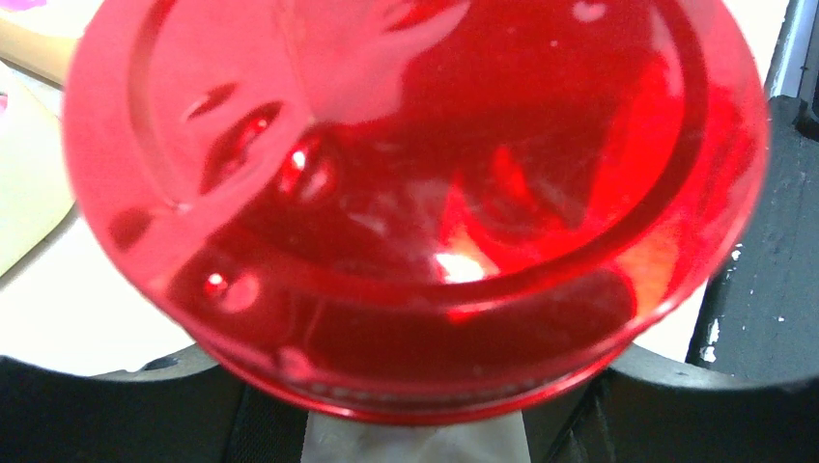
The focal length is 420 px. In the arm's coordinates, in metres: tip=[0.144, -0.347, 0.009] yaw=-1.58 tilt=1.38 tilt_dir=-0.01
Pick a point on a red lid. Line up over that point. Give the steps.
Red lid: at (416, 192)
Where the gripper would land: (415, 292)
Gap right in the image ~ -0.003 m
Gap up in the image ~ -0.028 m (measured in the arm's xy plane; from this camera angle, the point appears above the landing spot)
Image right, in the arm's axes = (cos(yaw), sin(yaw)) = (cos(-1.58), sin(-1.58)) = (-0.009, -1.000)
Image up, in the arm's axes = (-sin(yaw), cos(yaw)) = (1.000, -0.009)
Move = gap right * image right + gap up * image up = -0.003 * (-0.009, -1.000) + (-0.028) * (1.000, -0.009) = (-0.028, 0.003) m
New position = tip + move = (0.144, -0.347) + (-0.028, 0.003) = (0.116, -0.344) m
Length of the move = sqrt((-0.028)**2 + 0.003**2) = 0.028 m
Lined up before moving (within 0.02 m)? 0.028 >= 0.02, so no
